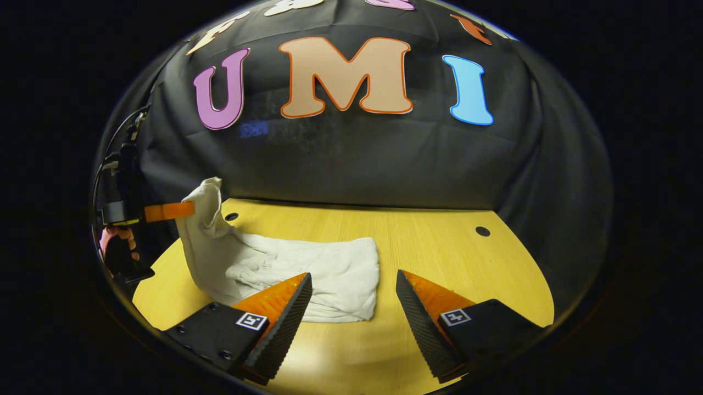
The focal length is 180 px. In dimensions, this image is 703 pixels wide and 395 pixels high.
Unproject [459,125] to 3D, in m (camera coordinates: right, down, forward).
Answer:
(0.310, -0.252, 0.394)

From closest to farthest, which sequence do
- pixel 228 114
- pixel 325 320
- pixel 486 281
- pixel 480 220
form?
1. pixel 325 320
2. pixel 486 281
3. pixel 228 114
4. pixel 480 220

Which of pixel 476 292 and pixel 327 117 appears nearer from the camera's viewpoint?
pixel 476 292

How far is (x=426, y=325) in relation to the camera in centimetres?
7.0

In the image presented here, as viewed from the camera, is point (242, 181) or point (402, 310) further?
point (242, 181)

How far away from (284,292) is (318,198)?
0.478 m

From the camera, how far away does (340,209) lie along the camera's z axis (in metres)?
0.591

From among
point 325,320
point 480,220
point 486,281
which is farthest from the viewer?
point 480,220

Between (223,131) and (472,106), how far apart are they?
0.768m

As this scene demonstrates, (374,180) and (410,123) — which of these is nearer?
(410,123)

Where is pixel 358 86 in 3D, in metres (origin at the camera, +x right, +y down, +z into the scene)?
(0.016, -0.332, 0.352)

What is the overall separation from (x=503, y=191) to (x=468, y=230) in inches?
10.53

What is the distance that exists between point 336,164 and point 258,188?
0.977 feet

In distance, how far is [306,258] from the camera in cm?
35.9

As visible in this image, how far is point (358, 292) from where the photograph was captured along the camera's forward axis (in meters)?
0.278

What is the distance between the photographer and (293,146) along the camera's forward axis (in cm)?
45.7

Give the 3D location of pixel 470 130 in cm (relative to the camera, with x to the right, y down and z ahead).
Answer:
(35.2, -24.5, 39.6)

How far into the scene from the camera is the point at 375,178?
0.507 meters

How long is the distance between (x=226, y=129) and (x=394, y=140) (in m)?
0.510

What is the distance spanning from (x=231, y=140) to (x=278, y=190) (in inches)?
10.12

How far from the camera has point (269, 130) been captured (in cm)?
42.1

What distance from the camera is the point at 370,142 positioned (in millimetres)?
446

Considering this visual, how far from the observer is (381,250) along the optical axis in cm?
40.8
